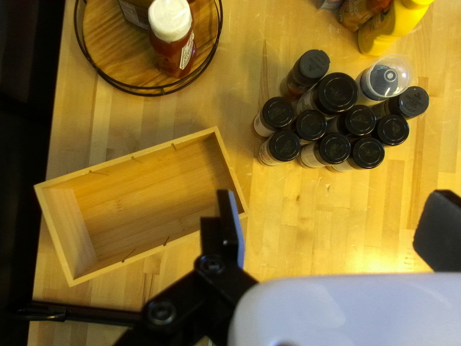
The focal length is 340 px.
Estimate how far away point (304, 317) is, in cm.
7.1
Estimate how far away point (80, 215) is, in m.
0.558
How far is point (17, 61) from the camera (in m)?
0.739
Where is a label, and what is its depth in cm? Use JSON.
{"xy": [187, 49], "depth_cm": 46.6}
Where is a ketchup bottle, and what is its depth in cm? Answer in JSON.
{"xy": [170, 18], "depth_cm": 39.8}
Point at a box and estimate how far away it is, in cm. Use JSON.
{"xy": [127, 204], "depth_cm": 57.2}
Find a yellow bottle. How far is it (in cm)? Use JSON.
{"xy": [394, 22], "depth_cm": 47.8}
